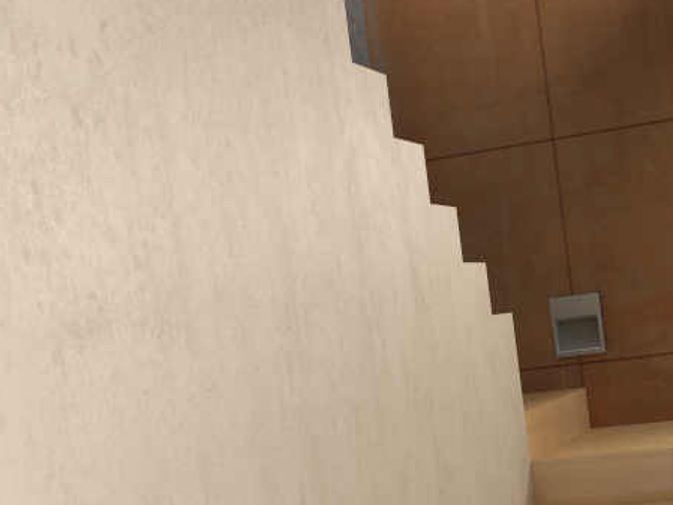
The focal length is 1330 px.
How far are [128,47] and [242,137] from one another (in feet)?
1.46

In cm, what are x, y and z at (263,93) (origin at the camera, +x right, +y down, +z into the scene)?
(-16, -36, 311)

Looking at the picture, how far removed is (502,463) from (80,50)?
2.45 meters

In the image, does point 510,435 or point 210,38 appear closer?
point 210,38

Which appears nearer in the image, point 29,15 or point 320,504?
point 29,15

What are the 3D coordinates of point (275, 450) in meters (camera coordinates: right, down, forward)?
(-0.13, 0.43, 2.90)

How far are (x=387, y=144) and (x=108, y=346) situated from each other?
1601mm

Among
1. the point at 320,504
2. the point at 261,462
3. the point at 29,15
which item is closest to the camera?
the point at 29,15

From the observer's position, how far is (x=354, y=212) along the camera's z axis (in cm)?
352

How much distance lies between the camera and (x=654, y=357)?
5.53 metres

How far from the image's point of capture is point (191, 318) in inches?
105

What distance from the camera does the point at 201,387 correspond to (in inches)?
105

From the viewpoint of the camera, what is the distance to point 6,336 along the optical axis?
6.99ft

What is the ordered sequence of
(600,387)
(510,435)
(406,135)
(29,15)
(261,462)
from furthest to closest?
(406,135) > (600,387) > (510,435) > (261,462) > (29,15)

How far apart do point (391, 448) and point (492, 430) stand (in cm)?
91

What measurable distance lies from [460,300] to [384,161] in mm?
668

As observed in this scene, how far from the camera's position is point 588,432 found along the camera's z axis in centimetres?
549

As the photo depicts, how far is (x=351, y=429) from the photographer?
10.8 ft

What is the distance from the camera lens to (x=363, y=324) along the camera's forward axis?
11.4 ft

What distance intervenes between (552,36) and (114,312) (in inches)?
146

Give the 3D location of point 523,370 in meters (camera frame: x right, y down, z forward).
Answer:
(0.82, 0.52, 5.76)

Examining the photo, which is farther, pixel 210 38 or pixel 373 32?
pixel 373 32

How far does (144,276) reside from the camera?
2.53 meters
